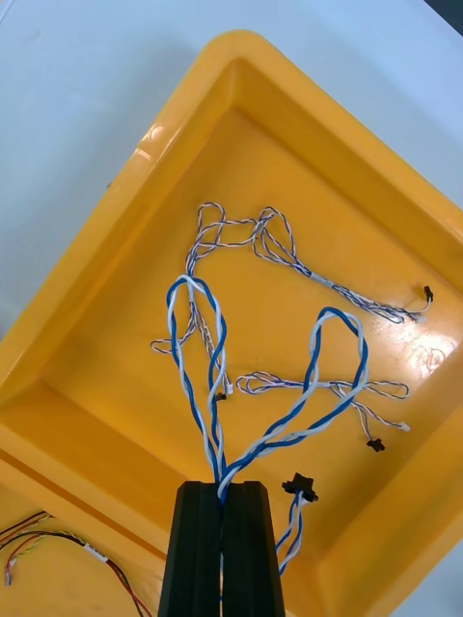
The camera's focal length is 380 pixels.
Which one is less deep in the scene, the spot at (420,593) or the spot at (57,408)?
The spot at (57,408).
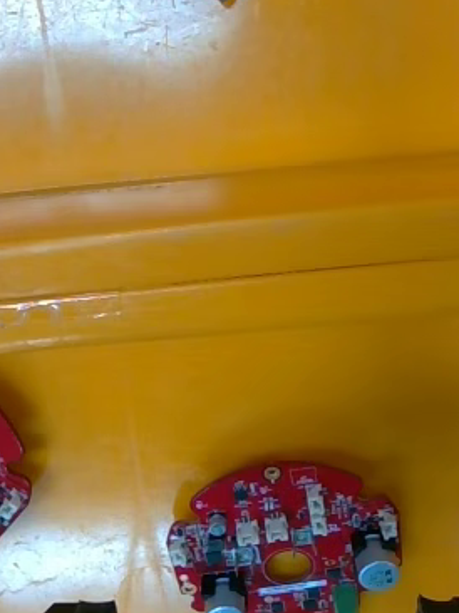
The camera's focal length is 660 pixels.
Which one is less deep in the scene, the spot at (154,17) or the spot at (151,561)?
The spot at (154,17).
